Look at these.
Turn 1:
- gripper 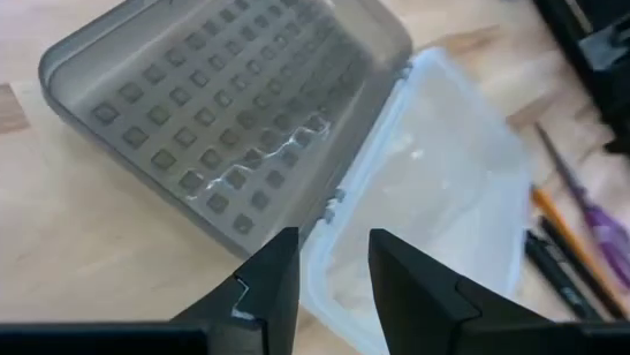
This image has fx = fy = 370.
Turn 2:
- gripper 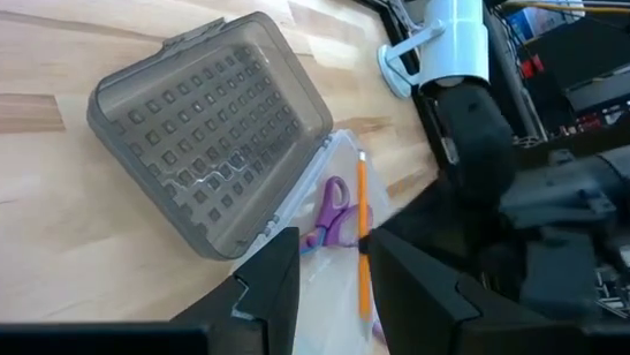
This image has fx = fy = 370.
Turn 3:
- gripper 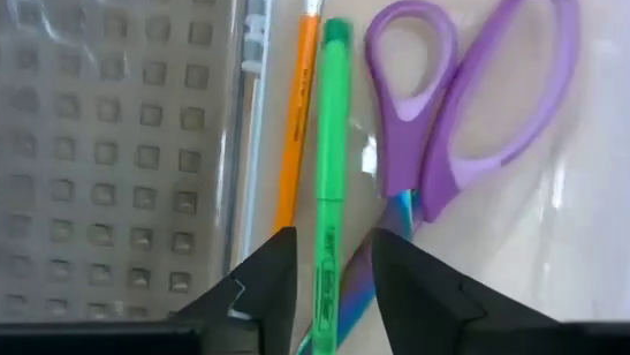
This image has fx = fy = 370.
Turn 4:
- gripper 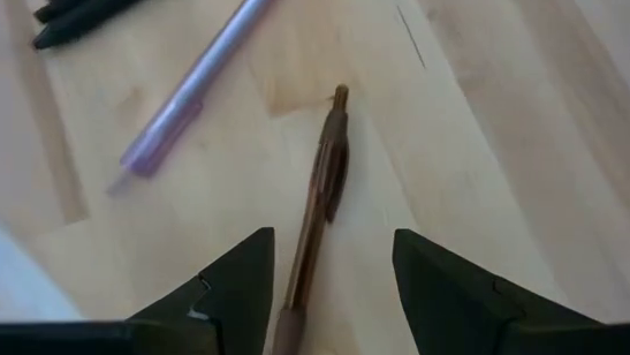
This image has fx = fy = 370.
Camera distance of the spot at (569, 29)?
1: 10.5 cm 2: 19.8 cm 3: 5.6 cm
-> 2
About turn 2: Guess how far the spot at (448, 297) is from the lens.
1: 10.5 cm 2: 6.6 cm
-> 2
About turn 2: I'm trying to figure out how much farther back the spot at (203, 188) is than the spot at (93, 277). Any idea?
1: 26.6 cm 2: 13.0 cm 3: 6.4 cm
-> 3
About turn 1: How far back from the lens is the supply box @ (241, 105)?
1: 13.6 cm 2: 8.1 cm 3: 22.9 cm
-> 3
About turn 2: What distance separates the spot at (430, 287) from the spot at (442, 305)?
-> 0.6 cm
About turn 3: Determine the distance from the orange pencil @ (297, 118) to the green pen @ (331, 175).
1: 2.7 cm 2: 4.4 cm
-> 1
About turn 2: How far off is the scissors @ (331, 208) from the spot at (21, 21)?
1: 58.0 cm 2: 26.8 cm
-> 2
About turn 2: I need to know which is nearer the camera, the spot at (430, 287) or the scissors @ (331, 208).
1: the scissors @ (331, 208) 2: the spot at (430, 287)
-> 2
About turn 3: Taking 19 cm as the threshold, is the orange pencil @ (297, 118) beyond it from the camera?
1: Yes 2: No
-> 2
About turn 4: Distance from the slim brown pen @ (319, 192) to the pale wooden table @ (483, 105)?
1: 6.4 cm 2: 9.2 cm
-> 2
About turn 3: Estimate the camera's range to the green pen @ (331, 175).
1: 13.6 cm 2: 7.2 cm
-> 1
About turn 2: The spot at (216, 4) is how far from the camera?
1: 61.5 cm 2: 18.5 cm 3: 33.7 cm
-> 3
